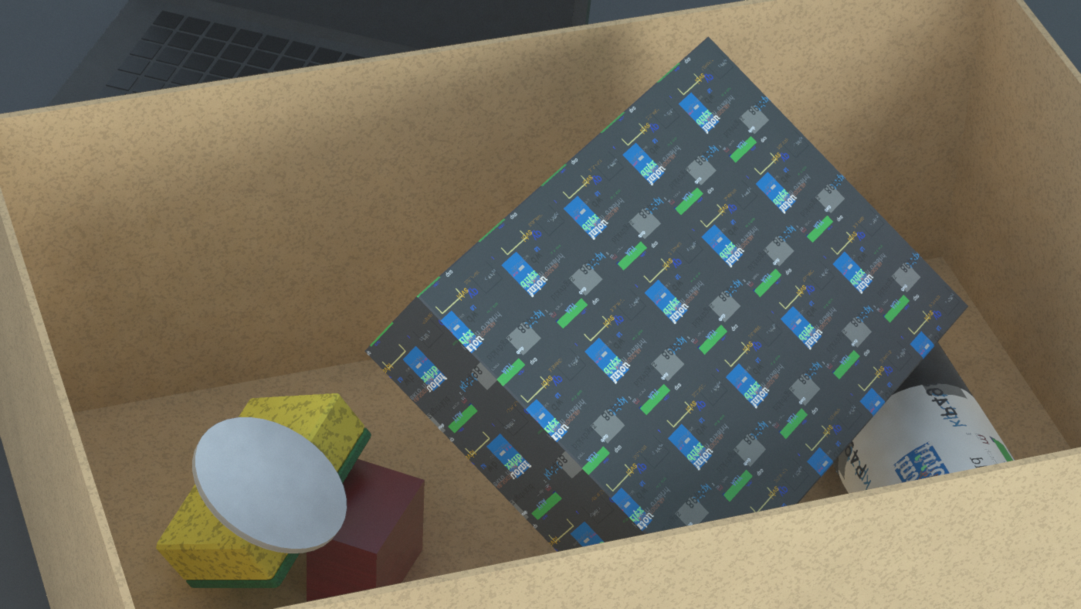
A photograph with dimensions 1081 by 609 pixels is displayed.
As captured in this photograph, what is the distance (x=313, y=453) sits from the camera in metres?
1.644

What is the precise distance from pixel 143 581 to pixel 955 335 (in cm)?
52.6

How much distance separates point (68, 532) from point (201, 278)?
26.3 cm

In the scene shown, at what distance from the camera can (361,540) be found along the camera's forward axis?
1652 mm

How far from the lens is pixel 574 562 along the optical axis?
1420 millimetres

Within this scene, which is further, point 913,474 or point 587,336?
point 913,474

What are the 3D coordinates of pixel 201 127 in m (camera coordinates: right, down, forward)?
(-0.185, -0.097, 1.698)

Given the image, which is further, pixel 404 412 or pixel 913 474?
pixel 404 412

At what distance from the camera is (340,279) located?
1799 millimetres

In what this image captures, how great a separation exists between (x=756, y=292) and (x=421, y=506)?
22.8 centimetres

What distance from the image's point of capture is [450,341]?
150.0cm

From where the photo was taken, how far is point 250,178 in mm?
1731

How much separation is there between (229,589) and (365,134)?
0.868ft

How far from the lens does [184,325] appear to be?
5.850 feet

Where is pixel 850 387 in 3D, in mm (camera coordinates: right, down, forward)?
(162, 43, 1617)

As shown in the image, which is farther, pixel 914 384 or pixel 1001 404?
pixel 1001 404

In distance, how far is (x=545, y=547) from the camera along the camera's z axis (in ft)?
5.677

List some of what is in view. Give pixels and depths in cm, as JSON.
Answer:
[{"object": "box", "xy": [671, 321], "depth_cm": 157.5}]
